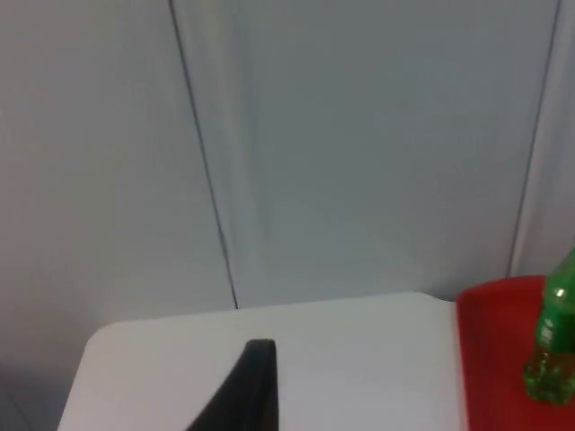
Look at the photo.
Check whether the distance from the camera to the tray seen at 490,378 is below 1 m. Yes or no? yes
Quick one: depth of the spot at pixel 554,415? 0.627 m
